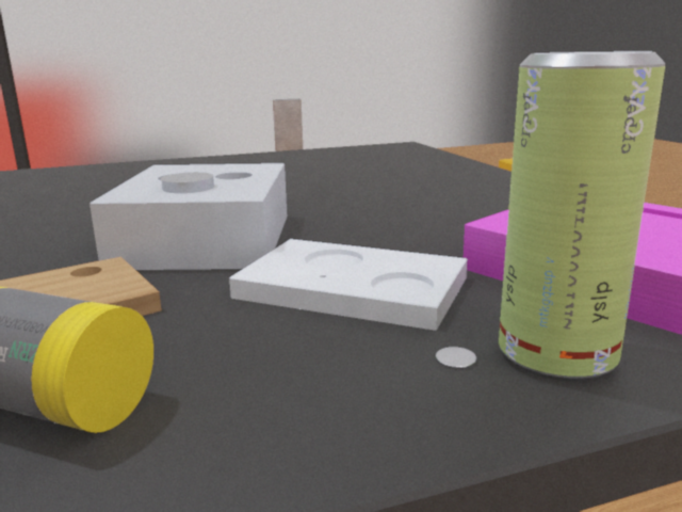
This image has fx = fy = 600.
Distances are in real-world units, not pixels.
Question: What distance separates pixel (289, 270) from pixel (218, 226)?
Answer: ~6 centimetres.

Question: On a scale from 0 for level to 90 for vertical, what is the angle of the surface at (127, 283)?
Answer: ~0 degrees.

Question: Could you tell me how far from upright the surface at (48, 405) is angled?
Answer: ~10 degrees.

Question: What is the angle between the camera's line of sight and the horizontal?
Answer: ~19 degrees.

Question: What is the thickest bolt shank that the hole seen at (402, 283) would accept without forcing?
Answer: ~4 centimetres.

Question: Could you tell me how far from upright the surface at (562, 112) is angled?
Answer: ~0 degrees.

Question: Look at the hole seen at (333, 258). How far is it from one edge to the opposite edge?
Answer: ~4 centimetres.

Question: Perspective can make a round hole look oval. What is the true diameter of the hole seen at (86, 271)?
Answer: ~2 centimetres.

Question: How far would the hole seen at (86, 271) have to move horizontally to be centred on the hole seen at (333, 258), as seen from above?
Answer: ~15 centimetres.

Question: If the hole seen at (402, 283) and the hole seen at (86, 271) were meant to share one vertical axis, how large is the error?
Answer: ~19 centimetres.

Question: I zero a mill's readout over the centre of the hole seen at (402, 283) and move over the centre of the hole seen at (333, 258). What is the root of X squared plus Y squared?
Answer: ~6 centimetres.

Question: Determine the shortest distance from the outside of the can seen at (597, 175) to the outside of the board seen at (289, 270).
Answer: ~3 centimetres.

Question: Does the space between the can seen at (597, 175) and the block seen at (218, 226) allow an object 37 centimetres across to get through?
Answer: No.

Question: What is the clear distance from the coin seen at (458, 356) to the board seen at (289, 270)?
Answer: ~2 centimetres.

